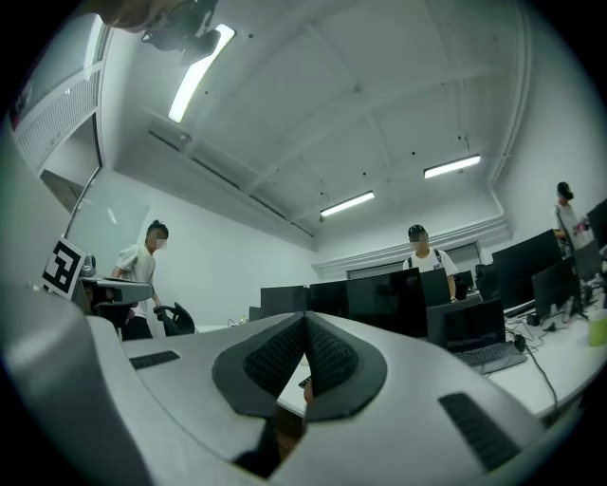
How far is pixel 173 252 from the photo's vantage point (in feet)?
5.497

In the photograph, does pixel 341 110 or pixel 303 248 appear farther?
pixel 303 248

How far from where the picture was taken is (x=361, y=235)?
3.928 meters

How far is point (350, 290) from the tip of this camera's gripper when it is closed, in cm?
70.0

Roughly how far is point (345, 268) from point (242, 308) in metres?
2.973

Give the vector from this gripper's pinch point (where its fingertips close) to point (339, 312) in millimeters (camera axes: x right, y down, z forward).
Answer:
(196, 339, 628)

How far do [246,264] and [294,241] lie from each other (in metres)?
1.768

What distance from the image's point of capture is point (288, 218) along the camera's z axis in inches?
163.30

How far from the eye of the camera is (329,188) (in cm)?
324.6

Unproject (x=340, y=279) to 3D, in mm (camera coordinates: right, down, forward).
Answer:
(1067, 1142, 4200)

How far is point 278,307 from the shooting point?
43.58 inches

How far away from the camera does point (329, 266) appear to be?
430.9 cm

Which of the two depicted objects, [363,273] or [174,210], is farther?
[363,273]

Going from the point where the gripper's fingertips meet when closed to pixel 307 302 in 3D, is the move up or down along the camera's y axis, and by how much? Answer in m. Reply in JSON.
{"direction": "down", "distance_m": 0.350}

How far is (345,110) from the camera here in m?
1.605

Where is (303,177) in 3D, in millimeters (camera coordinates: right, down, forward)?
(-18, -1416, 2968)

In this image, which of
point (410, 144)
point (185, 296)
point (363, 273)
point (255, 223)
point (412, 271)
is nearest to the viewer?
point (412, 271)

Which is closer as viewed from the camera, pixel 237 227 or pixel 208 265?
pixel 208 265

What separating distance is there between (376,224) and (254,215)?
10.484 feet

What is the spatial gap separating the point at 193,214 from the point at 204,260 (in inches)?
32.38

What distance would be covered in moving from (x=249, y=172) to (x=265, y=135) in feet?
3.126

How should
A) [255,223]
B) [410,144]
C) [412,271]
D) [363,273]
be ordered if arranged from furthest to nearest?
[363,273] → [255,223] → [410,144] → [412,271]

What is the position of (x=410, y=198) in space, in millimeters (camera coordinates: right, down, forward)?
(2736, -1119, 3154)

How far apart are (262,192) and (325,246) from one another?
8.454 feet

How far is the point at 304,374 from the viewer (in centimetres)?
54.9

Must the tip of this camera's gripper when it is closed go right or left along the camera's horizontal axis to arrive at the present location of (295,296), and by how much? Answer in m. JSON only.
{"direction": "left", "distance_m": 0.061}

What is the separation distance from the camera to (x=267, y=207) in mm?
3692
